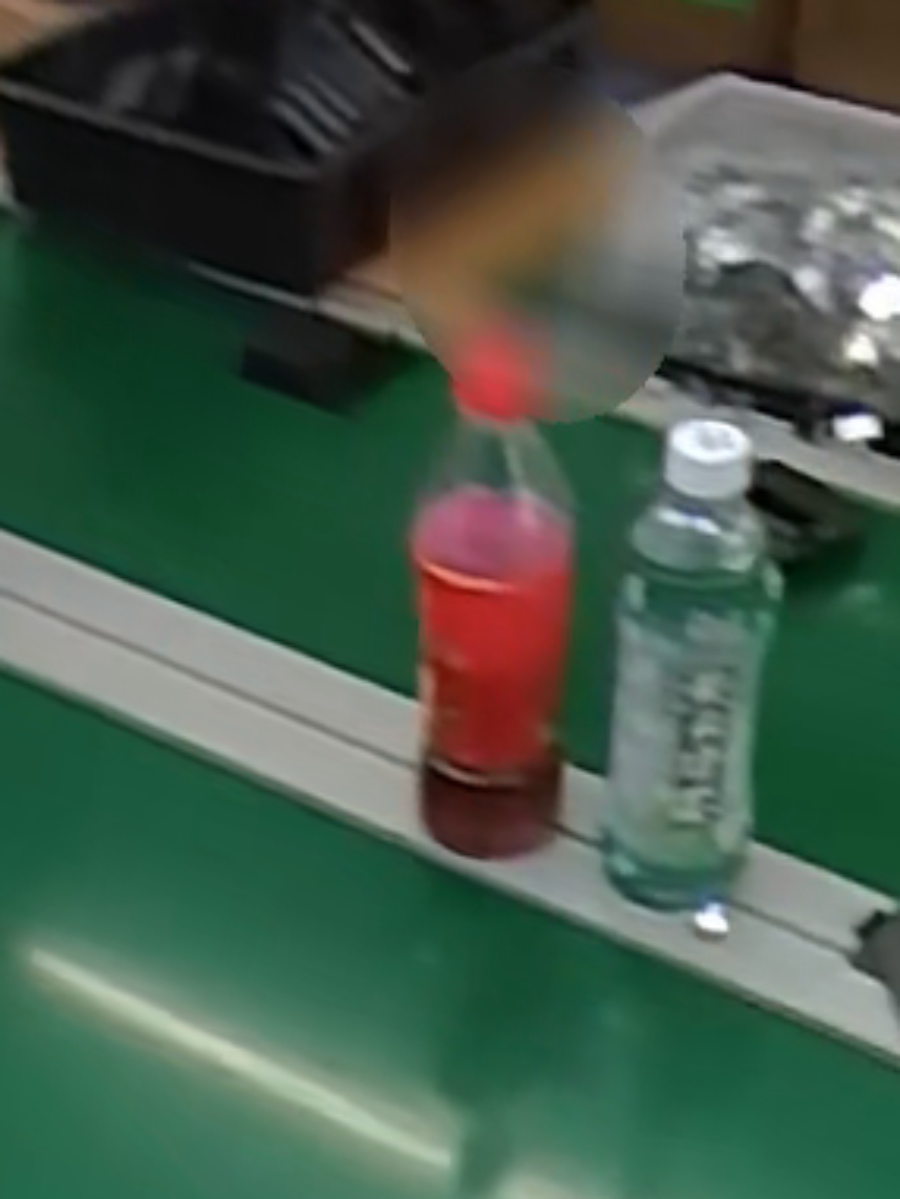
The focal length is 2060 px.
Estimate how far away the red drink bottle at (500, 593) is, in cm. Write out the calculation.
Opposite edges: (490, 326), (490, 860)
Actual span ≈ 22.7 cm
Span in the image = 860 - 326 = 534 px
Distance from the camera = focal length * actual span / span in the image = 2060 * 22.7 / 534 = 87.6 cm
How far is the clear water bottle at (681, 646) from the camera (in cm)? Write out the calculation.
Opposite edges: (721, 418), (660, 910)
Actual span ≈ 20.1 cm
Span in the image = sqrt((721 - 660)^2 + (910 - 418)^2) = 496 px
Distance from the camera = focal length * actual span / span in the image = 2060 * 20.1 / 496 = 83.5 cm
